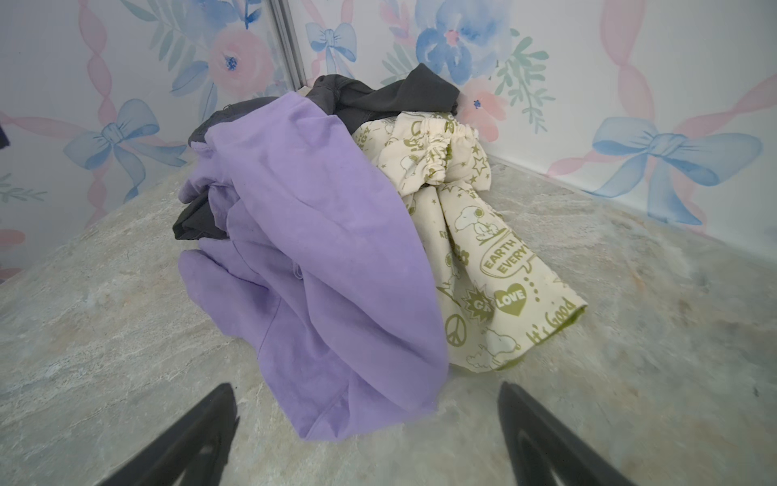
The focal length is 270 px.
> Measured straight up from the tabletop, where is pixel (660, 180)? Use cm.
3.1
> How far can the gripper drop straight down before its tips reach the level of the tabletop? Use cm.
20.4
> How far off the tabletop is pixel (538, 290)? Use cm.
7.2
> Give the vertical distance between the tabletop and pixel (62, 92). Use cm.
14.6
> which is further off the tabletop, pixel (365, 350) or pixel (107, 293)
pixel (365, 350)
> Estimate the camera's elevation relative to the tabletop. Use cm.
31.0
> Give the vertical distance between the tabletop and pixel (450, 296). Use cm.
2.8
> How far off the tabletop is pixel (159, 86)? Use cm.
10.0
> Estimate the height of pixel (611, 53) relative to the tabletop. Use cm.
15.0
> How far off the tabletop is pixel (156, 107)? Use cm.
7.5
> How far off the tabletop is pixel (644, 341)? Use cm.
0.0
